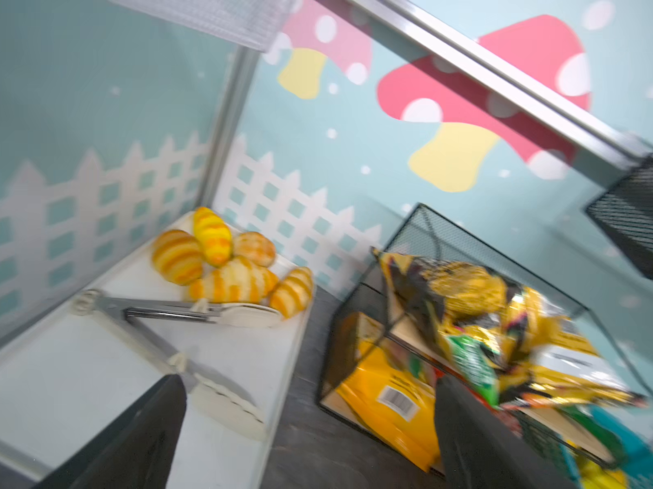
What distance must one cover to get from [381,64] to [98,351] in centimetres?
50.6

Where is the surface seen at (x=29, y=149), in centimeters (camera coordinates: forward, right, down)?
(22.0, -26.2, -7.8)

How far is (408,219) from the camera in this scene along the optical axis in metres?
0.403

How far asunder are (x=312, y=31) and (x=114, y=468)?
0.497 metres

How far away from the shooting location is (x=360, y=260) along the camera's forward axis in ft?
1.828

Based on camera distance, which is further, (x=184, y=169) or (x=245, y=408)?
(x=184, y=169)

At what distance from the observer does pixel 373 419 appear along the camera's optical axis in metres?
0.338

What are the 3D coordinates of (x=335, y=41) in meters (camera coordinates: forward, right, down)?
(0.409, 0.012, -0.289)

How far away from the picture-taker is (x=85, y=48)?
0.217 meters

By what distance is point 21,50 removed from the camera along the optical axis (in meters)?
0.179

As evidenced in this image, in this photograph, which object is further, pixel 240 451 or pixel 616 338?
pixel 616 338

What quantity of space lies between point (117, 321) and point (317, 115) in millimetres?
394

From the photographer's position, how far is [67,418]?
0.236 metres

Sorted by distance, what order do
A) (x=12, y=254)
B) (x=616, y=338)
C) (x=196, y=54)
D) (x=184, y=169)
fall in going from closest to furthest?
(x=12, y=254) → (x=196, y=54) → (x=184, y=169) → (x=616, y=338)

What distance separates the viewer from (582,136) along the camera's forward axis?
0.374m

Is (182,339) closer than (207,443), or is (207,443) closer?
(207,443)

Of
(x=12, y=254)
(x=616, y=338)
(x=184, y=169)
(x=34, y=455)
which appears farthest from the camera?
(x=616, y=338)

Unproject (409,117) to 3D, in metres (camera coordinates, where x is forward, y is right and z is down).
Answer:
(0.435, 0.129, -0.187)

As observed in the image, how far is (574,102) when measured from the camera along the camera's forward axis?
0.391 m

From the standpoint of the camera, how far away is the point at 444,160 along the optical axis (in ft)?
1.481

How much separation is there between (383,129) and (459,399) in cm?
42.9

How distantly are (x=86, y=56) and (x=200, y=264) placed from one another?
0.843ft

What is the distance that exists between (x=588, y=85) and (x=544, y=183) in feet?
0.410
